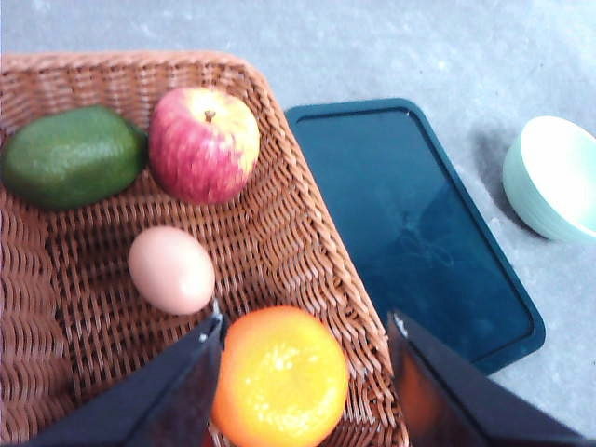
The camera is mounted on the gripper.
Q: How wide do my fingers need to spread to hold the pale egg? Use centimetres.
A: 5.8 cm.
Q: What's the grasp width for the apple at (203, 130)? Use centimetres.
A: 6.8 cm.
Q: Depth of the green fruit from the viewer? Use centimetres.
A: 24.0 cm.
